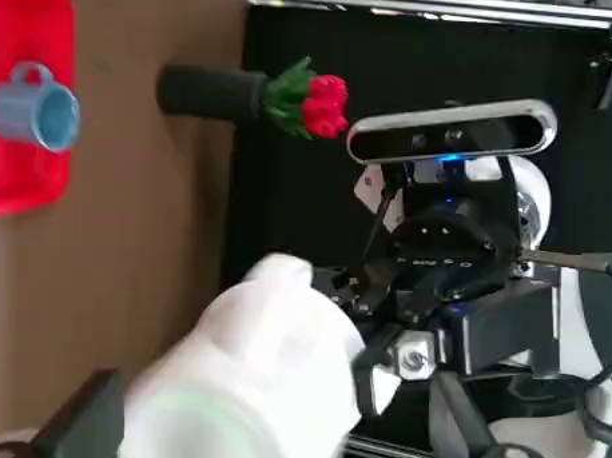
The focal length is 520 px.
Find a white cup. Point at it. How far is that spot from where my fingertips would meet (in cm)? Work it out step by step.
Where the fingertips would meet: pixel (280, 378), depth ~ 15.6 cm
White cup: pixel (246, 410), depth ~ 17.9 cm
Ahead = object depth - fingertip depth = 17.9 - 15.6 = 2.3 cm
Right of the fingertips ~ -1.3 cm
Down from the fingertips ~ 1.9 cm
Distance = sqrt(ahead**2 + right**2 + down**2) = sqrt(2.3**2 + (-1.3)**2 + 1.9**2) = 3.3 cm
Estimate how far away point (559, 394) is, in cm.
39.9
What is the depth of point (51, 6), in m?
0.625
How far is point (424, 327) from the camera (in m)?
0.255
